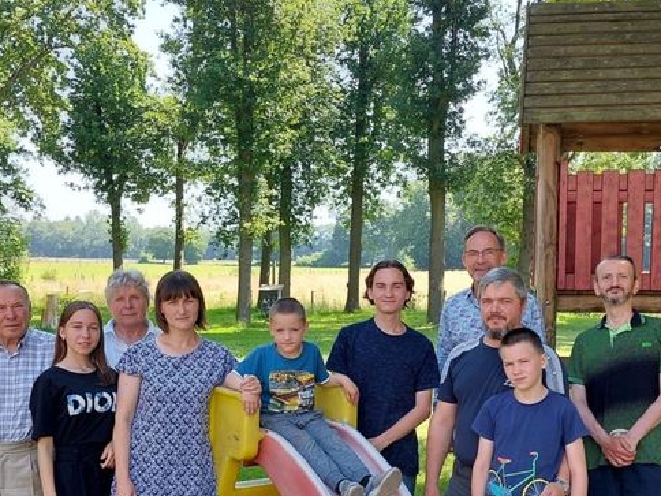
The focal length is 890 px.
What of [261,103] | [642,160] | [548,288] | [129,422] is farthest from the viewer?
[642,160]

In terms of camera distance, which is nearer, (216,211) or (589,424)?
(589,424)

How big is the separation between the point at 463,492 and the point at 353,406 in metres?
0.74

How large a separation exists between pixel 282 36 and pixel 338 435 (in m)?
22.5

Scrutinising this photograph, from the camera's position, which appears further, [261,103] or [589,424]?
[261,103]

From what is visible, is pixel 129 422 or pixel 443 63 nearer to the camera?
pixel 129 422

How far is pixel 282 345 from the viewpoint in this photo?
15.5ft

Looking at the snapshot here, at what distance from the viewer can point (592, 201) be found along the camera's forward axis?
7.08 m

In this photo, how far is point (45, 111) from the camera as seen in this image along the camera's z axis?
2909 cm

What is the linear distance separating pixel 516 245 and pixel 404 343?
25.2m

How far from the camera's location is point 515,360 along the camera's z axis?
4146 mm

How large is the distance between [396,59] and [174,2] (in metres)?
7.27

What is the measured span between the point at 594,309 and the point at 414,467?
251 centimetres

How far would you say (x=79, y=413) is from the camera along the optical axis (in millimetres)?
4508

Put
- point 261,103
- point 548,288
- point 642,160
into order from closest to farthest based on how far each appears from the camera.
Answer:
point 548,288 → point 261,103 → point 642,160

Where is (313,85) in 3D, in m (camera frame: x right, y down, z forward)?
(-0.55, -5.16, 28.55)

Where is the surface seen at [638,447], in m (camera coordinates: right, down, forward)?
(1.66, 1.08, 4.79)

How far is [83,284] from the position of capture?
34326 mm

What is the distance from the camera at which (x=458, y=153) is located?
89.1ft

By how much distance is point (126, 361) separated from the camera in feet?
14.6

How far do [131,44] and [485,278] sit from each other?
2919 centimetres

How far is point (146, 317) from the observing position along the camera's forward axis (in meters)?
5.19

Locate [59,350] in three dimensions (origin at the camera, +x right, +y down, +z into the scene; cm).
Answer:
(-140, 53, 457)
